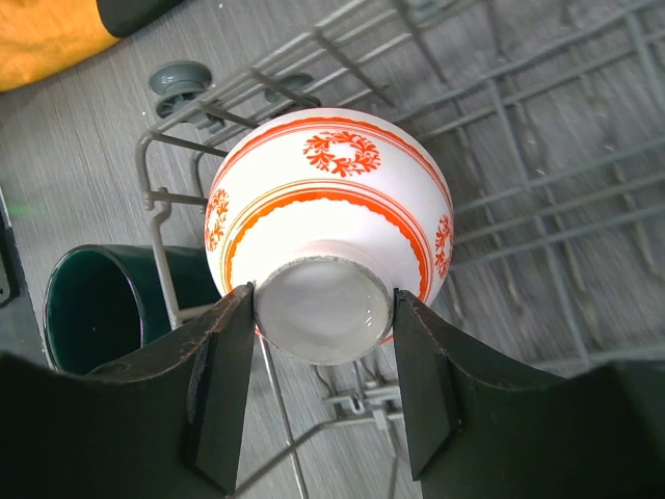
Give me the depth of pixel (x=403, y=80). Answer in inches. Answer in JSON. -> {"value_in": 9.0}
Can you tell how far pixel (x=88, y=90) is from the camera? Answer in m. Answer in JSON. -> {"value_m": 0.350}
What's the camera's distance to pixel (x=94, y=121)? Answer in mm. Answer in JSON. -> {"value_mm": 348}
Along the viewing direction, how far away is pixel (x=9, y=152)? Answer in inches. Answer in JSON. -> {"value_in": 16.1}
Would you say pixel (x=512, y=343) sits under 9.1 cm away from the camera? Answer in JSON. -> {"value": false}
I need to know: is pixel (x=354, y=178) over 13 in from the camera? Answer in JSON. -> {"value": false}
